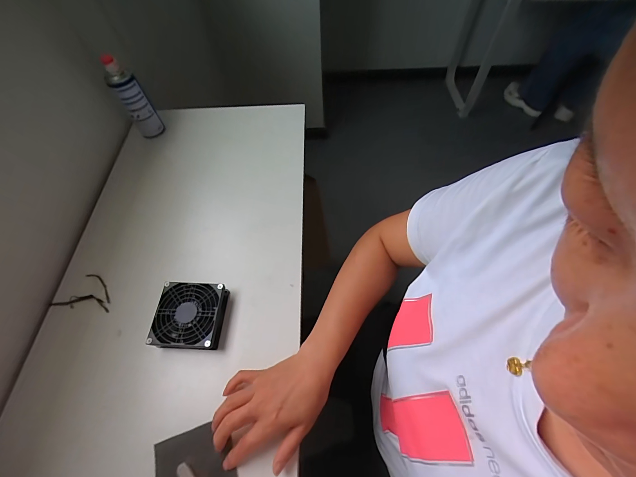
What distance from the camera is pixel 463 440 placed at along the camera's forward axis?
0.24 metres

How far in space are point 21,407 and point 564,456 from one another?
0.62m

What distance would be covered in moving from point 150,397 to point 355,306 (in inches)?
12.16

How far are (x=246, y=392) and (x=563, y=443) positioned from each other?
30.8cm

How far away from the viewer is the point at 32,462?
0.37 m

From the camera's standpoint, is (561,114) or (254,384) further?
(561,114)

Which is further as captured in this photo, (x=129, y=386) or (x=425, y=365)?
(x=129, y=386)

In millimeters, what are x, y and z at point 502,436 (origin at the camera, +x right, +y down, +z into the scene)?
(134, 144, 211)

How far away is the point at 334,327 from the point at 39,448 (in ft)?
1.37

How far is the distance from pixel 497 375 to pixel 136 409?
439 millimetres

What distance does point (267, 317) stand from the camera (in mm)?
449

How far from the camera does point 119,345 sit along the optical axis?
432mm

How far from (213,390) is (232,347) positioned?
0.06 meters

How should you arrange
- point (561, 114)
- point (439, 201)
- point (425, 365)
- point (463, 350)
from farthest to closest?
point (561, 114), point (439, 201), point (425, 365), point (463, 350)

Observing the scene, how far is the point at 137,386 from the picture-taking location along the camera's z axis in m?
0.41

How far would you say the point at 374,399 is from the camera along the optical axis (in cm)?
52.4

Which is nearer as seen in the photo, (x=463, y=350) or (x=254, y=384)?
(x=463, y=350)

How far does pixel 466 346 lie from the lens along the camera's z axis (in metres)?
0.25

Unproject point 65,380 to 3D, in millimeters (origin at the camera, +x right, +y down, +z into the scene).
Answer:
(-368, 206, 423)

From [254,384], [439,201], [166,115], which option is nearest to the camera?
[439,201]

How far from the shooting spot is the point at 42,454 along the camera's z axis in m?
0.38

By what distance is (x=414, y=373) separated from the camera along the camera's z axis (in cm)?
29.4

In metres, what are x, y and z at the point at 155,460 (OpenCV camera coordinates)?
(-0.201, 0.276, 0.359)
